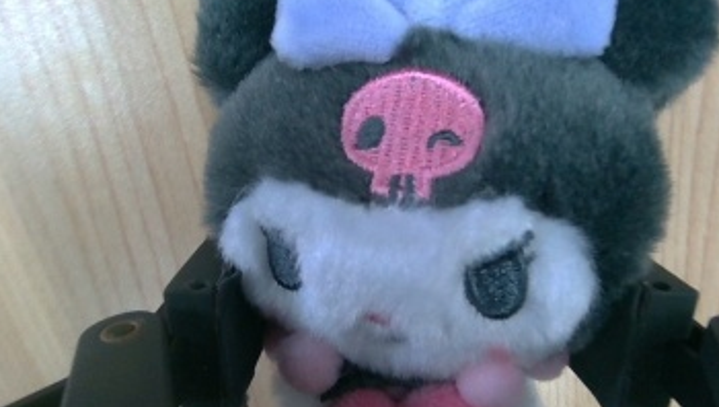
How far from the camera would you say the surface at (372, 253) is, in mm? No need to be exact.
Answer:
Estimated at 56 mm.
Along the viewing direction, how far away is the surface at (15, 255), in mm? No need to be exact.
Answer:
Approximately 107 mm.
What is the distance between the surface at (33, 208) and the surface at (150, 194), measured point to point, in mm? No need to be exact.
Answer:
My estimate is 28 mm.
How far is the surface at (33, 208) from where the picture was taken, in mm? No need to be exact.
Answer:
Maybe 106 mm.
